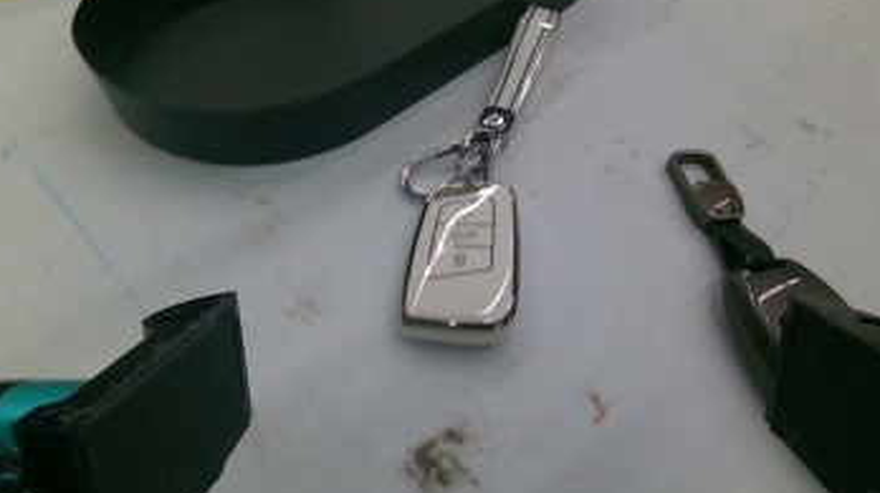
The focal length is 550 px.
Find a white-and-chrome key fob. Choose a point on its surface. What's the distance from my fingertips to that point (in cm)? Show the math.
Where the fingertips would meet: at (499, 322), depth ≈ 11.4 cm
White-and-chrome key fob: at (458, 309), depth ≈ 18.2 cm
Forward = object depth - fingertip depth = 18.2 - 11.4 = 6.8 cm
Right of the fingertips ≈ -0.8 cm
Down from the fingertips ≈ 0.0 cm
Distance = √(forward² + right² + down²) = √(6.8² + (-0.8)² + 0.0²) = 6.8 cm
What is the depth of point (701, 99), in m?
0.270
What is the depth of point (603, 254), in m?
0.216
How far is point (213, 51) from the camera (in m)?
0.273
